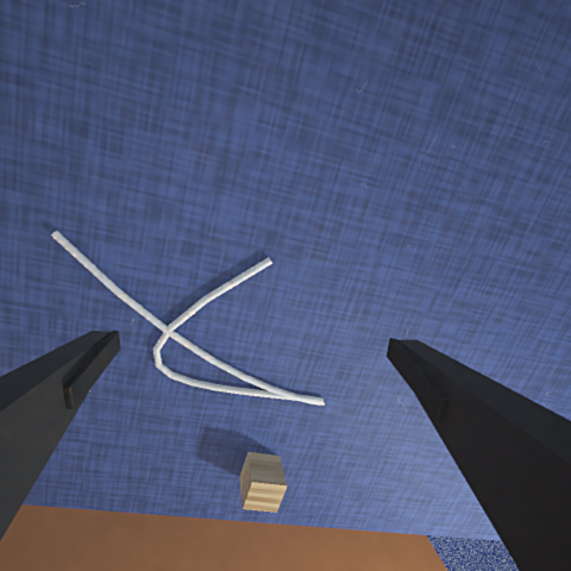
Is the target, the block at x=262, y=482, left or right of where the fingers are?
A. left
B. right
B. right
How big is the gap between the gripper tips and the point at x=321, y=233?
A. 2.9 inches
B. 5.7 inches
B. 5.7 inches
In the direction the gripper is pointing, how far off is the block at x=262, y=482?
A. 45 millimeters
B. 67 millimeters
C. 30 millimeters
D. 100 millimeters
D. 100 millimeters
